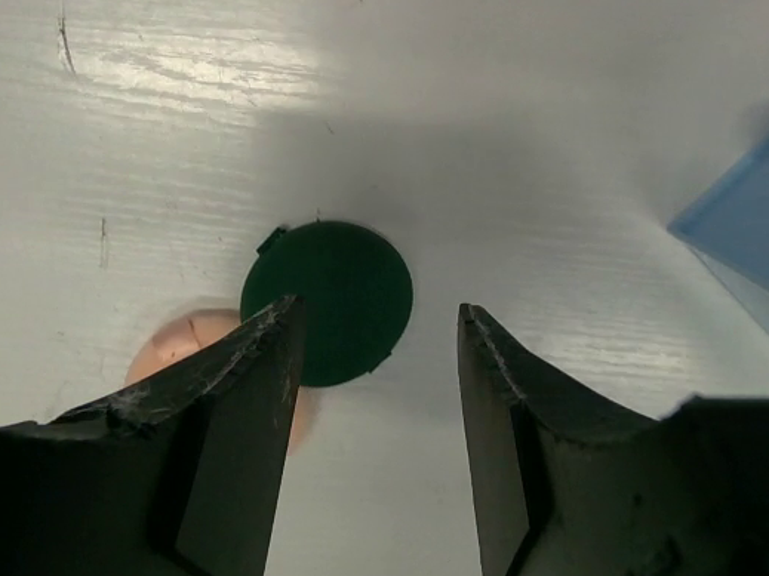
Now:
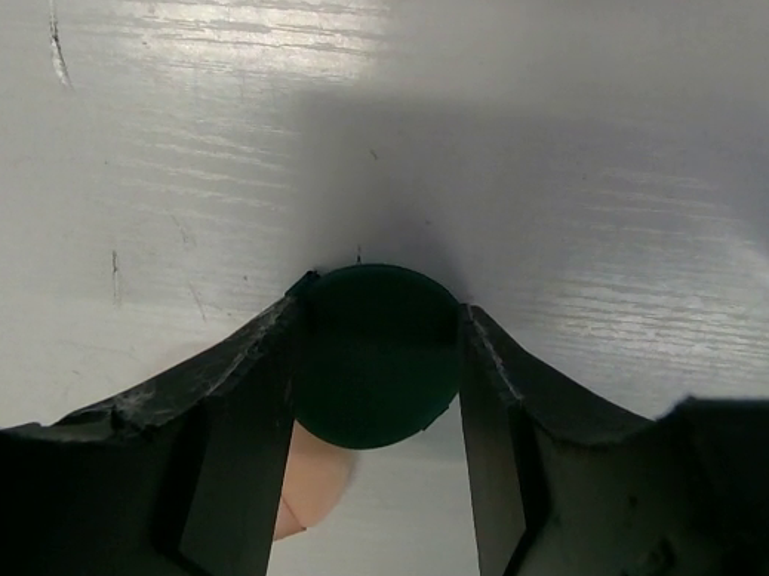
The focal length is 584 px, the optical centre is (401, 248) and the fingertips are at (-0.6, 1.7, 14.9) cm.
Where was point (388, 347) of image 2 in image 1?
[344, 290]
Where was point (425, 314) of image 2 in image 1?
[374, 261]
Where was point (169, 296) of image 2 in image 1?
[151, 257]
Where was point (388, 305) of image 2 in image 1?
[344, 254]
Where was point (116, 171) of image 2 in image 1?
[109, 146]
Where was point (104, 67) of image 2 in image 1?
[103, 56]
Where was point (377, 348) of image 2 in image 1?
[334, 291]
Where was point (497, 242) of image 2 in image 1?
[431, 201]
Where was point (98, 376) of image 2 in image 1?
[82, 335]
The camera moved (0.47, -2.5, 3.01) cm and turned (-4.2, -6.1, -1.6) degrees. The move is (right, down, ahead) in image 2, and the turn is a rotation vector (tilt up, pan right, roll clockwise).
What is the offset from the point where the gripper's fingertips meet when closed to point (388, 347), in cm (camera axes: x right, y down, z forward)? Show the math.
In image 1: (344, 290)
Lens distortion: small
Without the rotation = (344, 290) rotated by (4.2, 6.1, 1.6) degrees = (406, 246)
Disparity in y = 246 - 347 = -101 px
Pixels from centre = 246 - 248 = -2 px
Depth = (focal length * move down - pixels from centre * move ahead) / disparity = (584 * (-2.5) - (-2) * 3.01) / (-101) = (-1460 - (-6.02)) / (-101) = -1453.98 / (-101) = 14.4 cm
Right of the camera = (x - centre x) * depth / focal length = (388 - 401) * 14.4 / 584 = -0.3 cm
Down from the camera = (y - centre y) * depth / focal length = (347 - 248) * 14.4 / 584 = 2.4 cm
From the fingertips = (right, down, depth) - fingertips = (-0.3, 2.4, 14.4) - (-0.6, 1.7, 14.9) = (0.3, 0.7, -0.5) cm
Between the fingers? yes
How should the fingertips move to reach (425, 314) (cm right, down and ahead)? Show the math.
In image 1: (374, 261)
Lens distortion: small
Without the rotation = (374, 261) rotated by (4.2, 6.1, 1.6) degrees = (437, 218)
Disparity in y = 218 - 314 = -96 px
Pixels from centre = 218 - 248 = -30 px
Depth = (focal length * move down - pixels from centre * move ahead) / disparity = (584 * (-2.5) - (-30) * 3.01) / (-96) = (-1460 - (-90.3)) / (-96) = -1369.7 / (-96) = 14.3 cm
Right of the camera = (x - centre x) * depth / focal length = (425 - 401) * 14.3 / 584 = 0.6 cm
Down from the camera = (y - centre y) * depth / focal length = (314 - 248) * 14.3 / 584 = 1.6 cm
From the fingertips = (right, down, depth) - fingertips = (0.6, 1.6, 14.3) - (-0.6, 1.7, 14.9) = (1.2, -0.1, -0.6) cm
Between the fingers? yes
